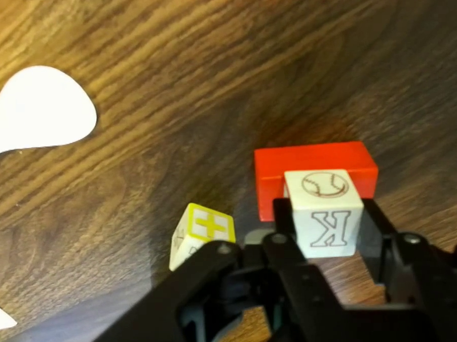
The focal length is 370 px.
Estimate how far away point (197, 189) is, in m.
0.217
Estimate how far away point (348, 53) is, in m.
0.176
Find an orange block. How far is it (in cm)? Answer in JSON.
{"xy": [315, 157], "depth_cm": 19.0}
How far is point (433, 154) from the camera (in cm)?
21.5
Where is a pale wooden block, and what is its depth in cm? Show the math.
Position in the image: (329, 237)
Endpoints: (322, 169), (327, 257)
Size in the image = sqrt((327 - 322)^2 + (257 - 169)^2) = 88 px
True size: about 4.0 cm
Depth = focal length * true size / size in the image = 370 * 4.0 / 88 = 16.8 cm
